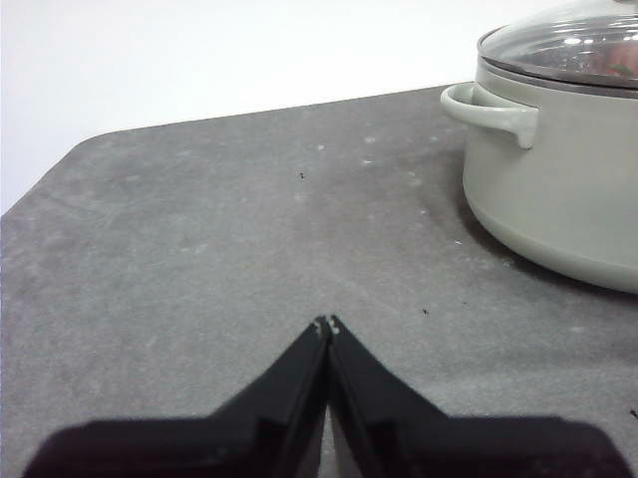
Now determine: the spot at pixel column 106, row 119 or the pot at pixel column 558, row 180, which is farther from the camera? -> The spot at pixel column 106, row 119.
I'm trying to tell which is farther from the camera, the spot at pixel column 198, row 231 or the spot at pixel column 491, row 83. -> The spot at pixel column 198, row 231.
Report the depth value at the spot at pixel column 17, row 397. -> 11.2 in.
Relative to the camera, is the spot at pixel column 295, row 21 nearer than the spot at pixel column 561, row 393? -> No.
